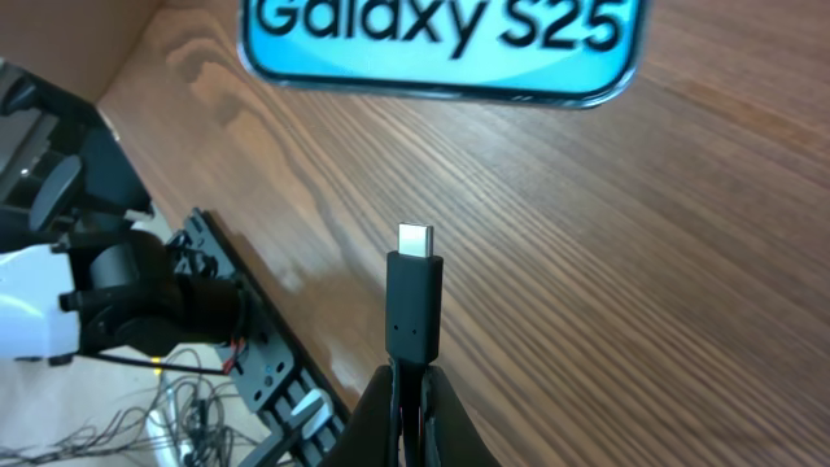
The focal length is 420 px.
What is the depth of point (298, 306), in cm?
40.5
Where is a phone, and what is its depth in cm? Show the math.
Position in the image: (516, 51)
Opposite edges: (240, 53), (638, 53)
Apparent size = 638 − 240 = 398 px
Real size ≈ 6.9 cm
Distance = focal length × real size / apparent size = 420 × 6.9 / 398 = 7.3 cm
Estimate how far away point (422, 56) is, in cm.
7.3
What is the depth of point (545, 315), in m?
0.300
